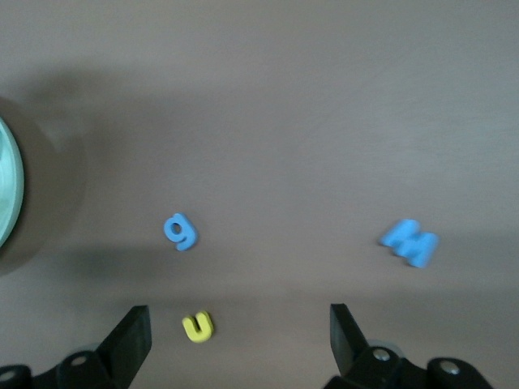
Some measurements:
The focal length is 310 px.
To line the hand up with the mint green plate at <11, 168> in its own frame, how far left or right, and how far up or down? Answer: 23.2 cm to the left, then 7.0 cm up
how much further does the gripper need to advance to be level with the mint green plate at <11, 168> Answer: Approx. 15.1 cm
